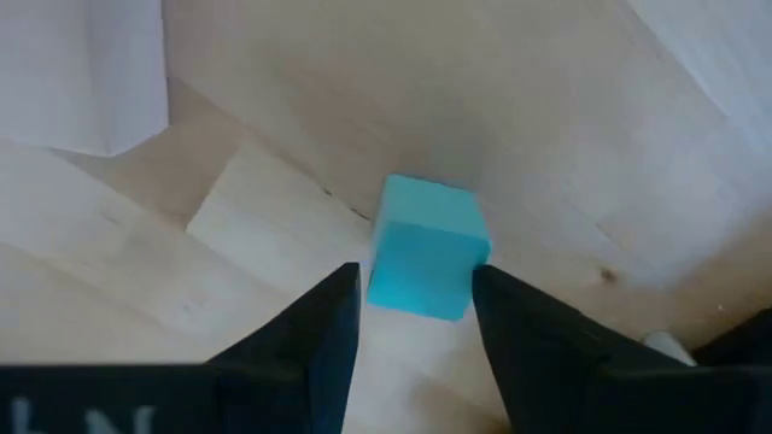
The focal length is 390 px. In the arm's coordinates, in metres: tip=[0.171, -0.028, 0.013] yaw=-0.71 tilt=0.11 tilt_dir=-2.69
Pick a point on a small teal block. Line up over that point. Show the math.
Small teal block: at (425, 247)
Going straight down, the gripper lands at: (423, 281)
Error right in the image ≈ 0.000 m
Error up in the image ≈ 0.012 m
Image right, in the arm's axes = (cos(yaw), sin(yaw)) = (cos(-0.71), sin(-0.71)) = (0.758, -0.652)
Image up, in the arm's axes = (-sin(yaw), cos(yaw)) = (0.652, 0.758)
Move = error right * image right + error up * image up = 0.000 * (0.758, -0.652) + 0.012 * (0.652, 0.758) = (0.008, 0.009) m
Target = tip + move = (0.171, -0.028) + (0.008, 0.009) = (0.179, -0.019) m
Length of the move = sqrt(0.008^2 + 0.009^2) = 0.012 m
Lined up before moving (within 0.02 m)? 0.012 < 0.02, so yes
